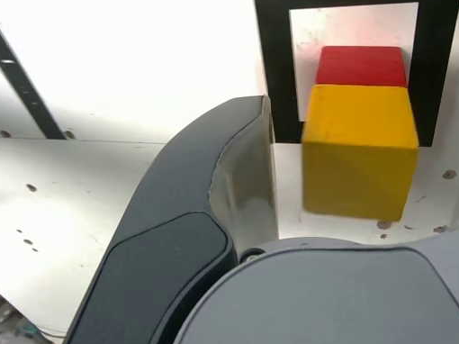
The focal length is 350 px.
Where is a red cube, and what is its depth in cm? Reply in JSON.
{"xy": [361, 65], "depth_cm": 16.7}
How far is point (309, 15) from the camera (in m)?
0.18
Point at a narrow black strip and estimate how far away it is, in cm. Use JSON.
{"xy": [12, 72], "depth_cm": 24.4}
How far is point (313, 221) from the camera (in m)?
0.28
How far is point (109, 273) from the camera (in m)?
0.07
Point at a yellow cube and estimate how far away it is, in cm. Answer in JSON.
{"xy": [357, 149], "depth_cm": 12.2}
